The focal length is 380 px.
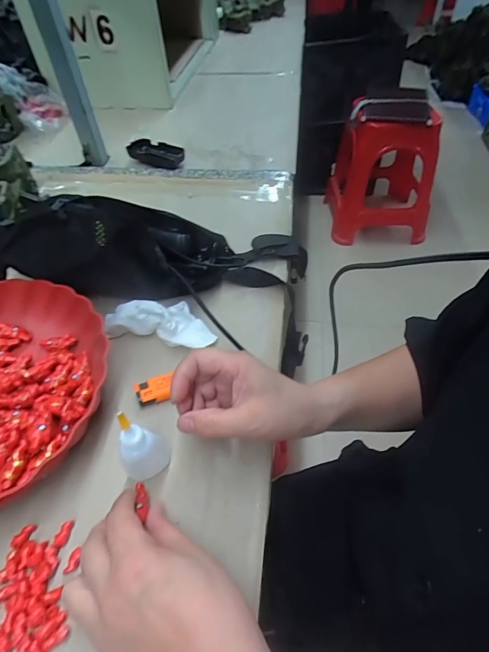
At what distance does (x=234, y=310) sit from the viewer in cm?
43.9

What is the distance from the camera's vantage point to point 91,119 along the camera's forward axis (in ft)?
2.29

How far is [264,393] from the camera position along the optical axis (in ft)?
0.94

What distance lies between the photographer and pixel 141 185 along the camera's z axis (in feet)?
2.10

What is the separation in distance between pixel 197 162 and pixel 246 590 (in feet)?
2.15

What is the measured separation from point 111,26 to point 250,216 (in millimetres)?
605

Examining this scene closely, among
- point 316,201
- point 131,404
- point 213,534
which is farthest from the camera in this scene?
point 316,201

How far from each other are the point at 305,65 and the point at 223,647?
4.783 ft

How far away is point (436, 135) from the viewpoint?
1490mm

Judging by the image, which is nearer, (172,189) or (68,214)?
(68,214)

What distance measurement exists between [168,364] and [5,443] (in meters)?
0.16

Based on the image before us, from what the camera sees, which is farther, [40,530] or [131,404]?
[131,404]

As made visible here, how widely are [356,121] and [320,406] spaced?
4.862ft

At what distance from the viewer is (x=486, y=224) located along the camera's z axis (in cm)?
182.7

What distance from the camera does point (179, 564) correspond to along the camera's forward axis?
218 mm

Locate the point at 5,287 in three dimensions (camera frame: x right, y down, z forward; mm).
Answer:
(-258, -41, 415)

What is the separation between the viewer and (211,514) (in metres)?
0.30

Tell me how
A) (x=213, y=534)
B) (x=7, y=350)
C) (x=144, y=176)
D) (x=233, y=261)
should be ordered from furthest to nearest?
(x=144, y=176), (x=233, y=261), (x=7, y=350), (x=213, y=534)

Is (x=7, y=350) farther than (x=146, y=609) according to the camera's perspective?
Yes

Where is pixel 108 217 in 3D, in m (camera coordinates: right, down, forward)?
(-0.134, -0.107, 0.379)

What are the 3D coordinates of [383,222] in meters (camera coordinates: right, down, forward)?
(0.609, -0.452, 1.684)

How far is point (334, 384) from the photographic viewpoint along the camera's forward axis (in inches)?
13.05

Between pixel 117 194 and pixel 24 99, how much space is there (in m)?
0.48
